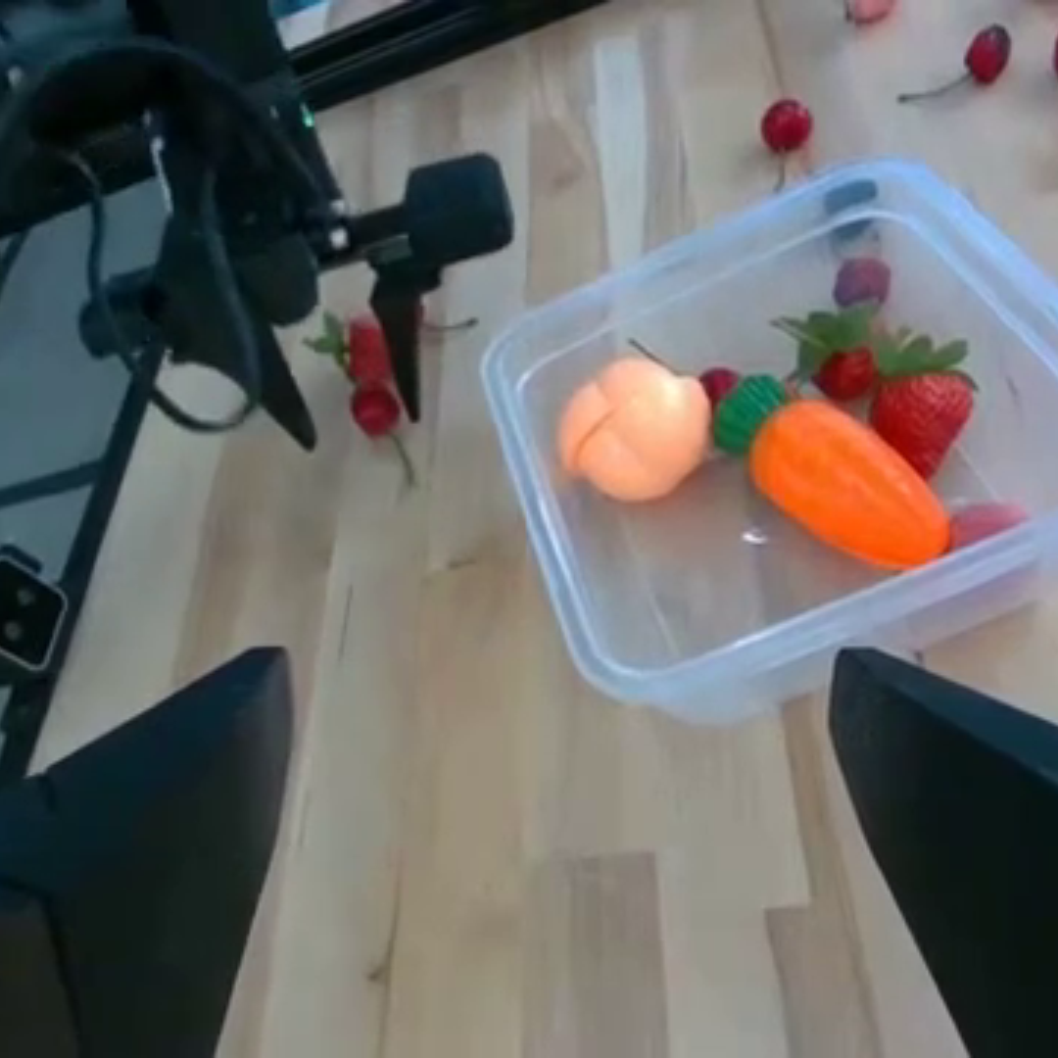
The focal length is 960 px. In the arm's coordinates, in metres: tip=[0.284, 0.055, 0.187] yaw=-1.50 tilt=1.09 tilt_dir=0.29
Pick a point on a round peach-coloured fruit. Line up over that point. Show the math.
Round peach-coloured fruit: at (636, 421)
Going straight down, the gripper lands at: (827, 1037)
Gap right in the picture ≈ -0.020 m
Gap up in the picture ≈ 0.187 m
Picture right, in the arm's axes = (cos(yaw), sin(yaw)) = (cos(-1.50), sin(-1.50)) = (0.071, -0.997)
Picture up, in the arm's axes = (-sin(yaw), cos(yaw)) = (0.997, 0.071)
Move = gap right · picture right + gap up · picture up = -0.020 · (0.071, -0.997) + 0.187 · (0.997, 0.071) = (0.185, 0.033) m
Target = tip + move = (0.284, 0.055) + (0.185, 0.033) = (0.469, 0.088) m
Distance to move = √(0.185² + 0.033²) = 0.188 m
Already lined up (within 0.02 m)? 0.188 ≥ 0.02, so no
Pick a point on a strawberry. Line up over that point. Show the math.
Strawberry: at (924, 398)
Going straight down, the gripper lands at: (827, 1037)
Gap right in the picture ≈ 0.073 m
Gap up in the picture ≈ 0.179 m
Picture right, in the arm's axes = (cos(yaw), sin(yaw)) = (cos(-1.50), sin(-1.50)) = (0.071, -0.997)
Picture up, in the arm's axes = (-sin(yaw), cos(yaw)) = (0.997, 0.071)
Move = gap right · picture right + gap up · picture up = 0.073 · (0.071, -0.997) + 0.179 · (0.997, 0.071) = (0.184, -0.060) m
Target = tip + move = (0.284, 0.055) + (0.184, -0.060) = (0.468, -0.005) m
Distance to move = √(0.184² + (-0.060)²) = 0.194 m
Already lined up (within 0.02 m)? 0.194 ≥ 0.02, so no
